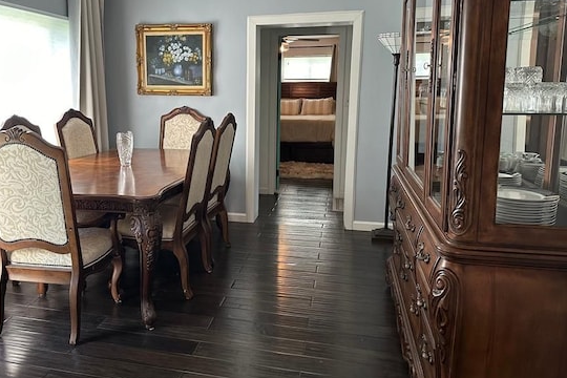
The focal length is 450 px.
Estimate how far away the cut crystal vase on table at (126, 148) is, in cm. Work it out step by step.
Edges: (125, 132), (125, 166)
True size ~ 25.1 cm
Apparent size = 166 - 132 = 34 px
Depth = focal length * true size / apparent size = 450 * 25.1 / 34 = 332.2 cm
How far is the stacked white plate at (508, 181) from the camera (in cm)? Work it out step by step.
Edges: (497, 180), (522, 180)
True size ~ 7.3 cm
Apparent size = 522 - 497 = 25 px
Depth = focal length * true size / apparent size = 450 * 7.3 / 25 = 131.4 cm
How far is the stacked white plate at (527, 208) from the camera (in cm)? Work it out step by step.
Edges: (495, 205), (557, 209)
True size ~ 18.4 cm
Apparent size = sqrt((557 - 495)**2 + (209 - 205)**2) = 62 px
Depth = focal length * true size / apparent size = 450 * 18.4 / 62 = 133.5 cm
